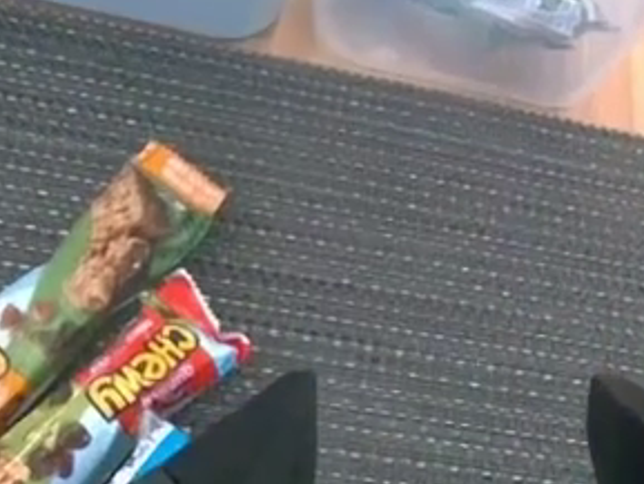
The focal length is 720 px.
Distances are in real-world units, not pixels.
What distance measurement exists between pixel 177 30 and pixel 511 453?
0.203 meters

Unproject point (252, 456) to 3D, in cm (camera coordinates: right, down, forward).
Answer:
(-0.7, 2.3, 7.6)

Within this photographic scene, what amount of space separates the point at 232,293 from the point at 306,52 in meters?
0.111

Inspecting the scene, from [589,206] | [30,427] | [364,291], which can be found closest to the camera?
[30,427]

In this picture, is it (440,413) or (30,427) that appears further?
(440,413)

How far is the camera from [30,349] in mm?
201

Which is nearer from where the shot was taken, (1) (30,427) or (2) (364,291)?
(1) (30,427)

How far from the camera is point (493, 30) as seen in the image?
0.914 feet

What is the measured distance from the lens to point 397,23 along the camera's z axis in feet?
0.940

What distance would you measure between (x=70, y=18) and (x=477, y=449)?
0.219 metres

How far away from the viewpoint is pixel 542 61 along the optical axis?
0.285 metres

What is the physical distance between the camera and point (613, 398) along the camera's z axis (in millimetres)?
91

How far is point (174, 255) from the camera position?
0.762 ft

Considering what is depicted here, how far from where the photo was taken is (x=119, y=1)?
11.12 inches

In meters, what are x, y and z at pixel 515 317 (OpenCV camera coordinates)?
(0.068, 0.027, 0.246)

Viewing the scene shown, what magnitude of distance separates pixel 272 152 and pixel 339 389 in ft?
0.305

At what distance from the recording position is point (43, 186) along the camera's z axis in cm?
25.2

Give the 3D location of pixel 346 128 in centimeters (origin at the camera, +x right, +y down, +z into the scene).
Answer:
(1.0, -4.3, 27.9)

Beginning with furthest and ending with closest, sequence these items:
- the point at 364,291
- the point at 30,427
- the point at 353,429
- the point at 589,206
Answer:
the point at 589,206 → the point at 364,291 → the point at 353,429 → the point at 30,427

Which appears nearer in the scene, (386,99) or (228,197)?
(228,197)

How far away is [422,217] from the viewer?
262 millimetres

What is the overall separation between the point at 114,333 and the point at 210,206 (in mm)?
54

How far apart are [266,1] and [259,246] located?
0.096 metres
